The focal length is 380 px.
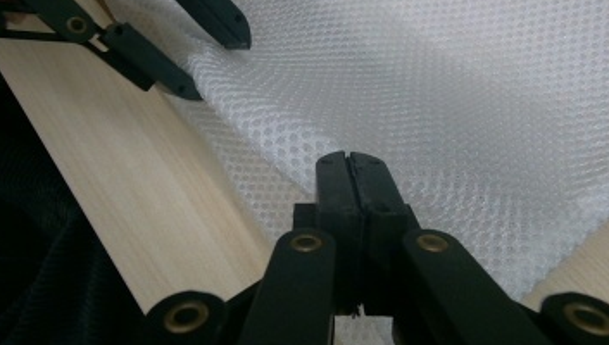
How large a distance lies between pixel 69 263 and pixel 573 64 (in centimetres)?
25.5

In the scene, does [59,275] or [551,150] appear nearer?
[551,150]

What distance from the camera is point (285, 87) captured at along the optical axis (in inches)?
5.84

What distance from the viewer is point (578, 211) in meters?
0.13

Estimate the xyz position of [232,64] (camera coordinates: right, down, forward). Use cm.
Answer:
(-3.0, -4.5, 15.4)

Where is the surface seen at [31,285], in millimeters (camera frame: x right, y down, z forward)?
(-135, 56, 191)

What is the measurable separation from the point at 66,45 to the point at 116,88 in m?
0.04

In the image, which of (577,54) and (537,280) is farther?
(577,54)

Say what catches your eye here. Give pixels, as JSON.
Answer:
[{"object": "mesh", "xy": [468, 64]}]

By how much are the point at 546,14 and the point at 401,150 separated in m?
0.10

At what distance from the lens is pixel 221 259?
6.46 inches

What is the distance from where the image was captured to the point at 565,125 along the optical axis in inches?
5.96

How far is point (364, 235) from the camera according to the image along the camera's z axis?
6.7 cm

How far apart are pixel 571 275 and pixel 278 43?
15.6cm

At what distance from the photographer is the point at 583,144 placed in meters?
0.15

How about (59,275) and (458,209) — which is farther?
(59,275)

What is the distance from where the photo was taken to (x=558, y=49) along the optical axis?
0.16m

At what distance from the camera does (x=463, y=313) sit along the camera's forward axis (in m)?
0.05
